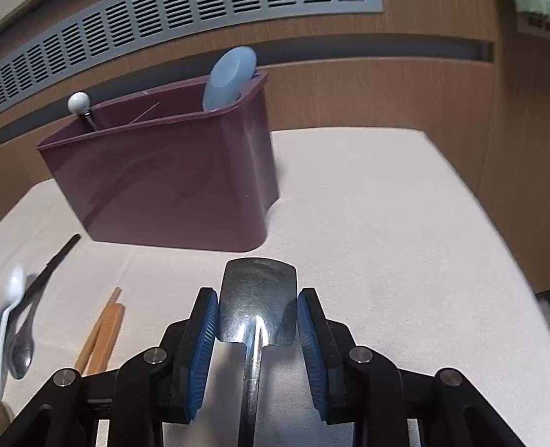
Q: How much more distant from the viewpoint is the white-knobbed utensil located at (79, 102) than the pale blue spoon located at (229, 79) in inches? Digits only.
A: 1.3
Q: How far does the maroon utensil caddy located at (169, 179) lie from the point of view of this shot in inches? Digits only.
A: 7.2
Q: Next, the distance between the cloth-covered table located at (384, 229) and the grey vent located at (179, 9). (Unit: inches) Digits only.
A: 11.9
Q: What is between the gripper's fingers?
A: A flat-headed metal utensil
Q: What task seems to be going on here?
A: The utensils seem to be getting picked up, perhaps to be put in the bin.
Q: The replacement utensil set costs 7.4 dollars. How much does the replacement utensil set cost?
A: The replacement utensil set costs 7.4 dollars.
Q: Is the grey vent located at (179, 9) or is the cloth-covered table located at (384, 229) the farther one from the camera?
A: grey vent
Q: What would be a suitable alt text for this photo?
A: A two-fingered gripper over a pale table with utensils and a purple bin.
